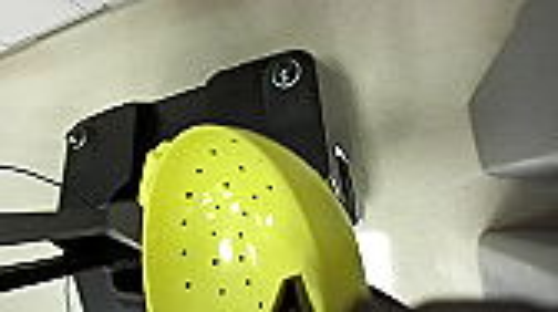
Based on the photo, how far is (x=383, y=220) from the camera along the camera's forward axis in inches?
27.45

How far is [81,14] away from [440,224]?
142.0 cm

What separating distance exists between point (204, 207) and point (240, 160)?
0.045 meters

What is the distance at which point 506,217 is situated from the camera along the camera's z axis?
0.620m

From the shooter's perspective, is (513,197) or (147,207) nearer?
(147,207)

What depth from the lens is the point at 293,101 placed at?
1.689 feet

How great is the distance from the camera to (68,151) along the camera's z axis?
0.727 metres

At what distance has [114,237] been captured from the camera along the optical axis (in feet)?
1.287

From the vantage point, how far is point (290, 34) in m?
0.867

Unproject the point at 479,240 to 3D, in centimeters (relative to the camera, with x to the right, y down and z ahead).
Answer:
(41.8, 17.6, 62.0)

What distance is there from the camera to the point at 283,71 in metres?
0.527

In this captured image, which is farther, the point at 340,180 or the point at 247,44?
the point at 247,44

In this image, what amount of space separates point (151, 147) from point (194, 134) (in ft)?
1.814

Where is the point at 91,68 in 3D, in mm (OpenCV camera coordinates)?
(-742, -350, 1189)

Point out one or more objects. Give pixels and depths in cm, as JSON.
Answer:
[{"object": "yellow-green bowl", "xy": [240, 234], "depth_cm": 19.2}]

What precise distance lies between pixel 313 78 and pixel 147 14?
89.8 centimetres

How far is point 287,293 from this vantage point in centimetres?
11.6

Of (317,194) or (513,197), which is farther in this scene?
(513,197)
